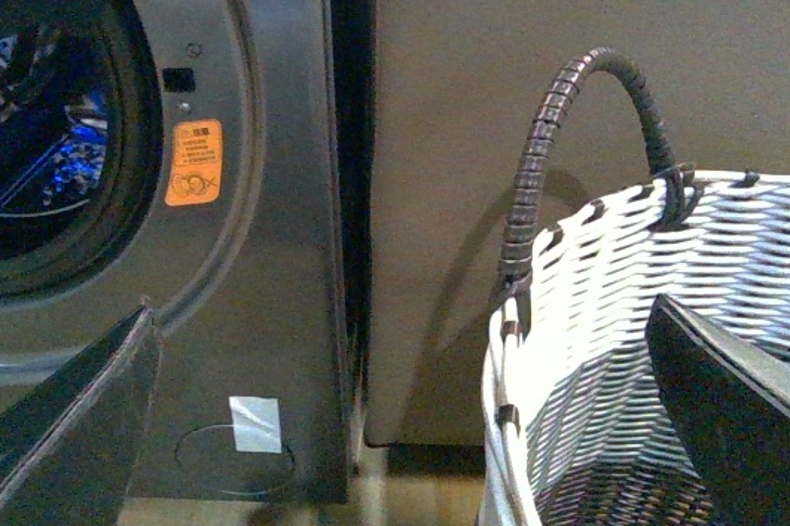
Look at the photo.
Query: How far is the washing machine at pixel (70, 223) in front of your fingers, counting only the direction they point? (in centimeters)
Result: Something like 26.8 centimeters.
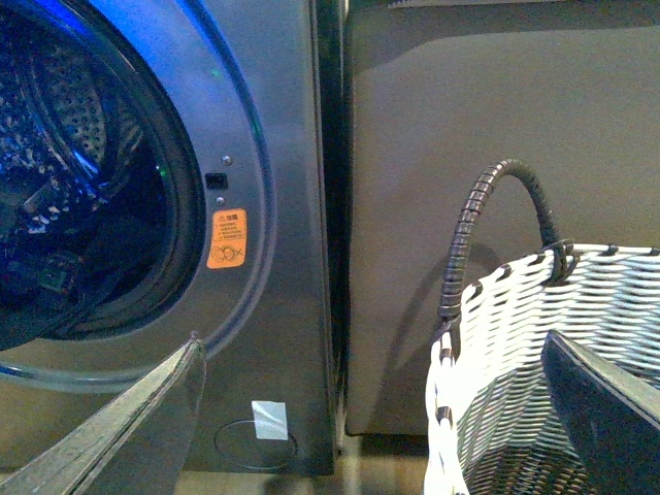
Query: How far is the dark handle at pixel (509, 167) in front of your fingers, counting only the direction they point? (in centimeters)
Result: Something like 16.4 centimeters.
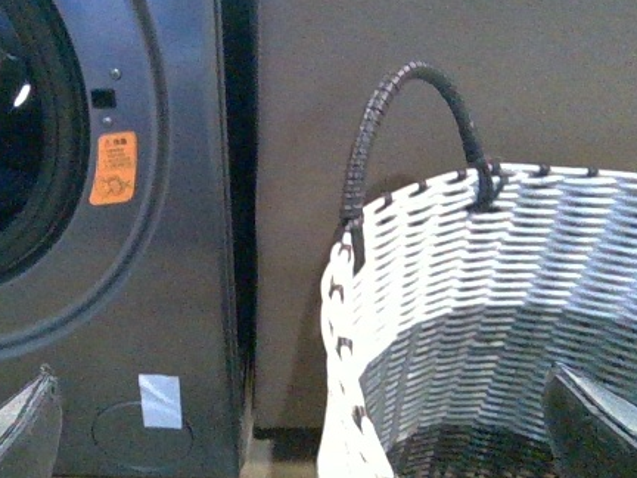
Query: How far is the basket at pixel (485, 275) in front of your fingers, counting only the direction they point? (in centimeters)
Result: Something like 28.6 centimeters.
